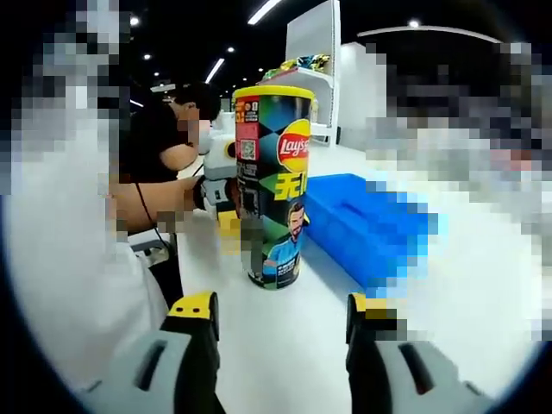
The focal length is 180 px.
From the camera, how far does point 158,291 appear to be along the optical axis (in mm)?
216

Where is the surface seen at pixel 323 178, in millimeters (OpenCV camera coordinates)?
(73, -58, 346)

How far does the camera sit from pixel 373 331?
0.061 meters

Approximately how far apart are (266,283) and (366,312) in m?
0.137

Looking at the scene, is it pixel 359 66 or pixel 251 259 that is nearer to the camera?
pixel 251 259

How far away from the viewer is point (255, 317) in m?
0.166

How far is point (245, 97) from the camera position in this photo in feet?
0.366

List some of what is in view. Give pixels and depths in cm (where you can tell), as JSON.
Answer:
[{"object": "blue box", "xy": [366, 228]}, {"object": "can", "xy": [274, 185], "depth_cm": 13.9}]

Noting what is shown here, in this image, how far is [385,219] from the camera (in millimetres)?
315

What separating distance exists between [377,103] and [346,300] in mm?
3132

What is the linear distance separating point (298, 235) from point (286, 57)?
1.914m

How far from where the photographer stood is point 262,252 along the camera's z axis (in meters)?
0.172

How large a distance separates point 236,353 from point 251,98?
215 mm

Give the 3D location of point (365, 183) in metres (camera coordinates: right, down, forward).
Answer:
(0.162, -0.053, 0.347)

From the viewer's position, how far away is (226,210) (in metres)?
0.192

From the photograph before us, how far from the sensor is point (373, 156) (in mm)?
1067

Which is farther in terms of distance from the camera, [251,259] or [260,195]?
[251,259]

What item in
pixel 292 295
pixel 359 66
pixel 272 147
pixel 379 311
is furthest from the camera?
pixel 359 66
